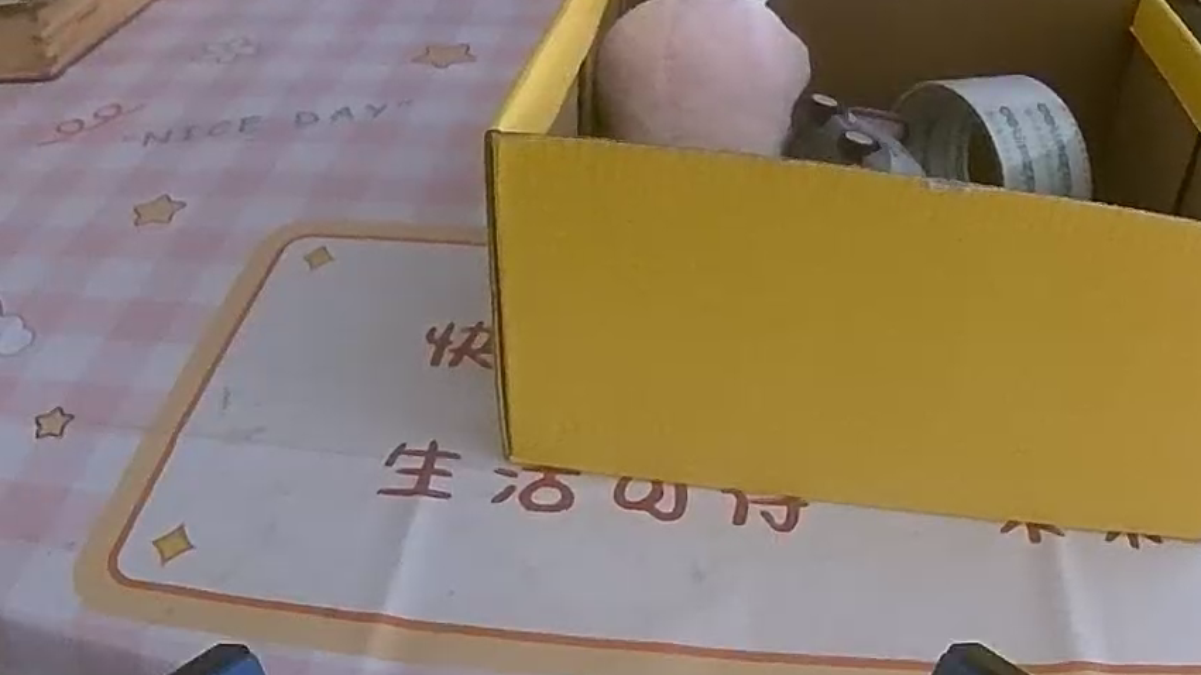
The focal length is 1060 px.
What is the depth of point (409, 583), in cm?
30.4
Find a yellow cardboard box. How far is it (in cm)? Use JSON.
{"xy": [717, 321], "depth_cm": 28.6}
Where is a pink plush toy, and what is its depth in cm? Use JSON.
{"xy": [702, 72], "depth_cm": 35.9}
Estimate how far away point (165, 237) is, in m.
0.441
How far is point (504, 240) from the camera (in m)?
0.280
